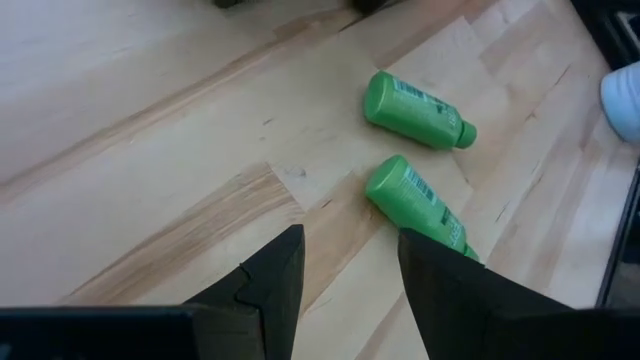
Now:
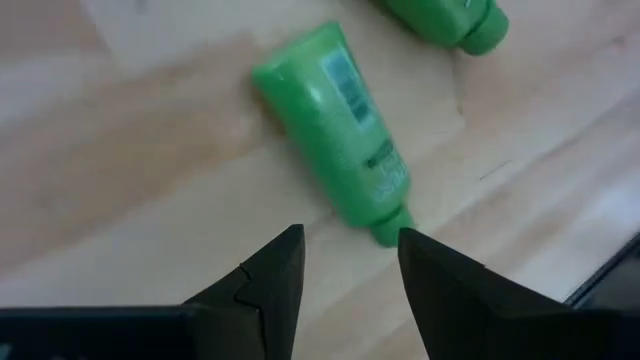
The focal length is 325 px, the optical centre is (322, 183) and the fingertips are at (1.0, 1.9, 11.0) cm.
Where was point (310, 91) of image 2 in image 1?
[402, 191]
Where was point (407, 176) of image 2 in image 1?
[462, 226]
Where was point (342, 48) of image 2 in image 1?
[409, 166]
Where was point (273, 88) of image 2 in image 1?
[380, 196]
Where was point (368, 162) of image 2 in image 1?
[442, 221]
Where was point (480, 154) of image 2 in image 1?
[490, 204]
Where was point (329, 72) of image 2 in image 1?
[410, 179]
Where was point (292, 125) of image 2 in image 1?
[392, 213]
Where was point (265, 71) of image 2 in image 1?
[374, 189]
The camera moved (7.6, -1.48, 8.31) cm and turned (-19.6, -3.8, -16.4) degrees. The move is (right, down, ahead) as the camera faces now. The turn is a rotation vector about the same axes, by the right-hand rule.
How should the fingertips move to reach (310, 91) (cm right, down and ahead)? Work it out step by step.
Same point in image 1: (402, 191)
Lens distortion: small
With the camera's turn undone = (402, 191) rotated by (19.6, 3.8, 16.4) degrees = (439, 104)
Shift in x = 439 - 310 = 129 px
Pixels from centre = 439 - 322 = 117 px
Depth = (focal length × move right - pixels from centre × move ahead) / shift = (325 × 7.6 - 117 × 8.31) / 129 = (2470 - 972.27) / 129 = 1497.73 / 129 = 11.6 cm
Right of the camera = (x - centre x) × depth / focal length = (310 - 322) × 11.6 / 325 = -0.4 cm
Down from the camera = (y - centre y) × depth / focal length = (91 - 183) × 11.6 / 325 = -3.3 cm
Offset = (right, down, depth) - fingertips = (-0.4, -3.3, 11.6) - (1.0, 1.9, 11.0) = (-1.4, -5.2, 0.6) cm
Between the fingers? no
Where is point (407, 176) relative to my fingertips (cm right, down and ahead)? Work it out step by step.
Same point in image 1: (462, 226)
Lens distortion: small
With the camera's turn undone = (462, 226) rotated by (19.6, 3.8, 16.4) degrees = (485, 157)
Shift in x = 485 - 407 = 78 px
Pixels from centre = 485 - 322 = 163 px
Depth = (focal length × move right - pixels from centre × move ahead) / shift = (325 × 7.6 - 163 × 8.31) / 78 = (2470 - 1354.53) / 78 = 1115.47 / 78 = 14.3 cm
Right of the camera = (x - centre x) × depth / focal length = (407 - 322) × 14.3 / 325 = 3.7 cm
Down from the camera = (y - centre y) × depth / focal length = (176 - 183) × 14.3 / 325 = -0.3 cm
Offset = (right, down, depth) - fingertips = (3.7, -0.3, 14.3) - (1.0, 1.9, 11.0) = (2.7, -2.2, 3.3) cm
Between the fingers? no
